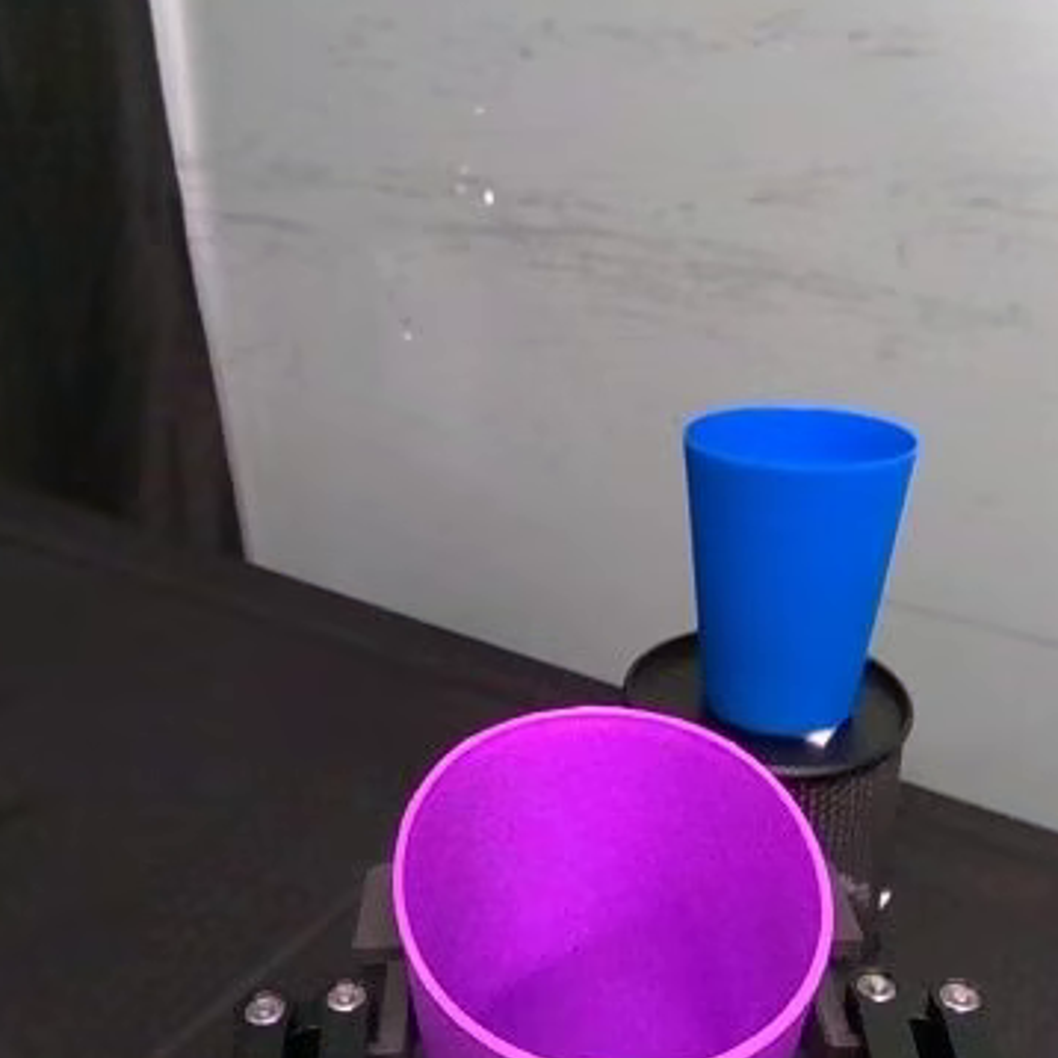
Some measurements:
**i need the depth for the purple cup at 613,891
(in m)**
0.17 m

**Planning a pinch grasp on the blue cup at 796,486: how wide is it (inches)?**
2 in

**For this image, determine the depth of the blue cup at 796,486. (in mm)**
295 mm

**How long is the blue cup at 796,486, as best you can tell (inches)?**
4 in

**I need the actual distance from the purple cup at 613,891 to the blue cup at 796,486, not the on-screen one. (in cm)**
15 cm

